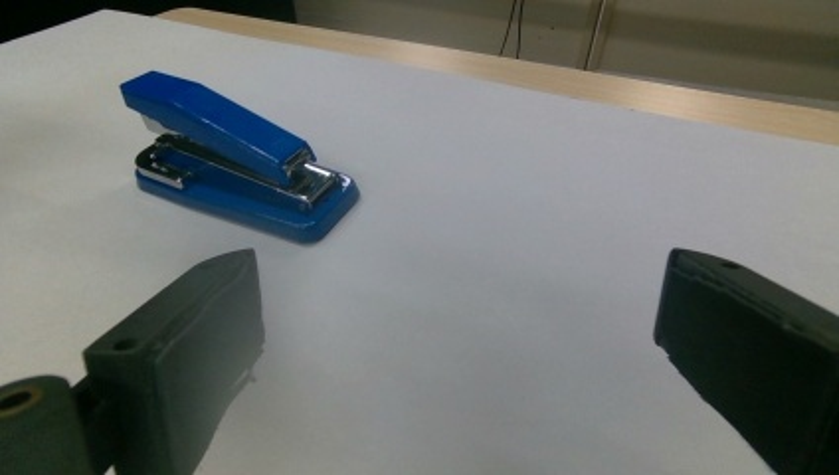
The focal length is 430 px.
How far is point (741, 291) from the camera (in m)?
0.07
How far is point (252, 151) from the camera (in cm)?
21.0
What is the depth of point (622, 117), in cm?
29.6
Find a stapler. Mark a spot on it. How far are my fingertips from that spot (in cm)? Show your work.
Where the fingertips would meet: at (452, 261), depth ≈ 11.2 cm
Stapler: at (226, 163), depth ≈ 23.0 cm
Forward = object depth − fingertip depth = 23.0 − 11.2 = 11.8 cm
Right of the fingertips ≈ -11.2 cm
Down from the fingertips ≈ -4.6 cm
Straight-line distance = √(forward² + right² + down²) = √(11.8² + (-11.2)² + (-4.6)²) = 16.9 cm
